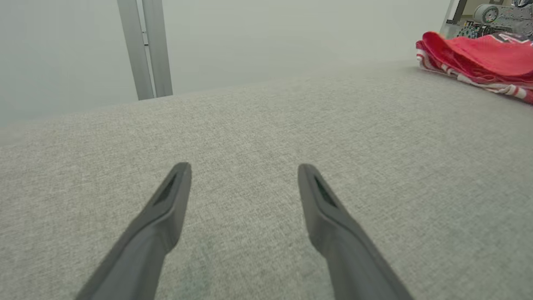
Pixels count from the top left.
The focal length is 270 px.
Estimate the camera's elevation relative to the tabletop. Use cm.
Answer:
The camera is at 10.6 cm.
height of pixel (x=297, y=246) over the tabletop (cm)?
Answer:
It's 0.0 cm up.
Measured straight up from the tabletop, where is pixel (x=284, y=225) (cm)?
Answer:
It's 0.0 cm up.
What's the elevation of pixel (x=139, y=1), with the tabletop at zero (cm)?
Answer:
It's 6.3 cm up.
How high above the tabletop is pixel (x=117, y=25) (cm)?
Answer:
Its height is 2.4 cm.
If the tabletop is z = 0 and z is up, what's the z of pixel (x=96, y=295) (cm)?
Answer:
Its height is 4.9 cm.
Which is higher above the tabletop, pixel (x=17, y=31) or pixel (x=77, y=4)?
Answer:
It's pixel (x=77, y=4).
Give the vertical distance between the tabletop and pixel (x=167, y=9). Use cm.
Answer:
Its height is 4.7 cm.
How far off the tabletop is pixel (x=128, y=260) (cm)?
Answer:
It's 4.7 cm up.
